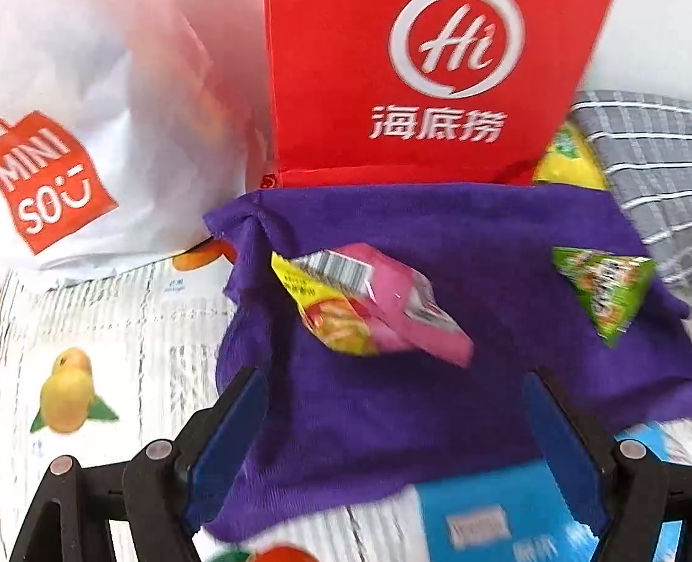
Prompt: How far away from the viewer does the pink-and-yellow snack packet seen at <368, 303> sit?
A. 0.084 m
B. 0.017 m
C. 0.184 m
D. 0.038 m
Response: C

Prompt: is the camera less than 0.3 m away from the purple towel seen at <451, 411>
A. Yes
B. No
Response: A

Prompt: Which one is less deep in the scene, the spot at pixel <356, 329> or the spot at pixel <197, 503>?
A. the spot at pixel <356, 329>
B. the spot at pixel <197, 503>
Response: B

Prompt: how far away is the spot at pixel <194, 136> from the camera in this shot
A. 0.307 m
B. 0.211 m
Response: B

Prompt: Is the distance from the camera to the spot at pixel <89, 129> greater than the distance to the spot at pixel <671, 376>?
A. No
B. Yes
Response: A

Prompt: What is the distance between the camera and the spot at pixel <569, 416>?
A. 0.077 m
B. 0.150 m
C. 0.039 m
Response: A

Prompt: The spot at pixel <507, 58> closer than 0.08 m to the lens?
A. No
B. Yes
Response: A

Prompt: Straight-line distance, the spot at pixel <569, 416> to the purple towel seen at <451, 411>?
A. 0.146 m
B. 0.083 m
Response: A

